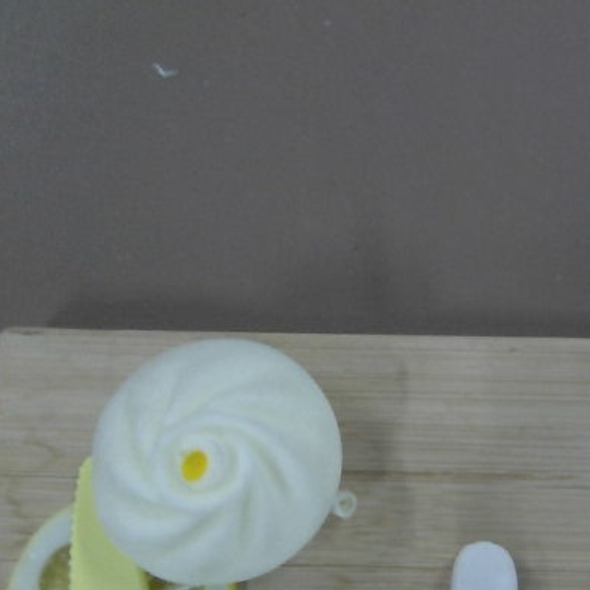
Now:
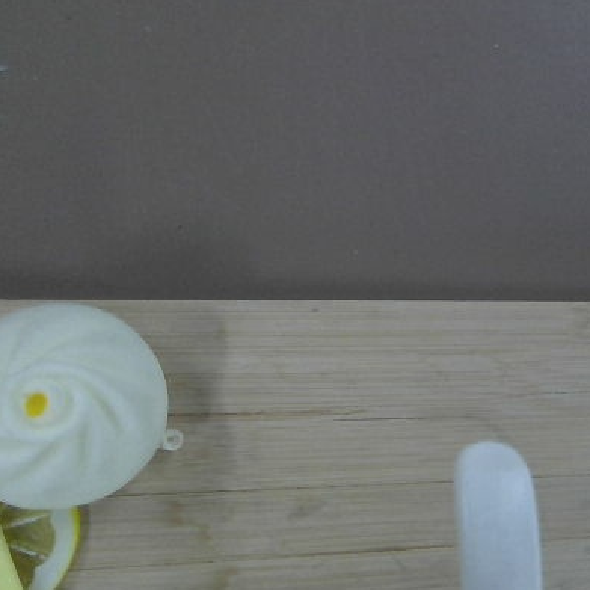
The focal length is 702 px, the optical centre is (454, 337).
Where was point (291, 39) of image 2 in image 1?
[487, 26]
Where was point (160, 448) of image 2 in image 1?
[330, 514]
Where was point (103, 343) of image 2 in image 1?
[272, 389]
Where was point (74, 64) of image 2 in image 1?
[247, 64]
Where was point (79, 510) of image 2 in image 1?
[237, 583]
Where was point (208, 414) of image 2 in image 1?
[385, 472]
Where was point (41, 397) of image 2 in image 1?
[201, 456]
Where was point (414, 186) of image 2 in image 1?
out of view
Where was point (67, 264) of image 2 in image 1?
[233, 290]
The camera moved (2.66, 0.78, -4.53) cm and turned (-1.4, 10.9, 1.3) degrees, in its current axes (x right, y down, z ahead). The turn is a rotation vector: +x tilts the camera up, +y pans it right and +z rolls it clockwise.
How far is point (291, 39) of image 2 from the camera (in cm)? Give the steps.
In image 1: (487, 26)
Lens distortion: small
Without the rotation = (487, 26) rotated by (1.4, -10.9, -1.3) degrees = (345, 3)
Shift in x = 345 − 291 = 54 px
Pixels from centre = 345 − 454 = -109 px
Depth = (focal length × move right − pixels from centre × move ahead) ÷ shift = (702 × 2.66 − (-109) × (-4.53)) ÷ 54 = (1867.32 − 493.77) ÷ 54 = 1373.55 ÷ 54 = 25.4 cm
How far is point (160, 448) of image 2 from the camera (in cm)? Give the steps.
In image 1: (330, 514)
Lens distortion: small
Without the rotation = (330, 514) rotated by (1.4, -10.9, -1.3) degrees = (191, 509)
Shift in y = 509 − 448 = 61 px
Pixels from centre = 509 − 337 = 172 px
Depth = (focal length × move down − pixels from centre × move ahead) ÷ shift = (702 × 0.78 − 172 × (-4.53)) ÷ 61 = (547.56 − (-779.16)) ÷ 61 = 1326.72 ÷ 61 = 21.7 cm
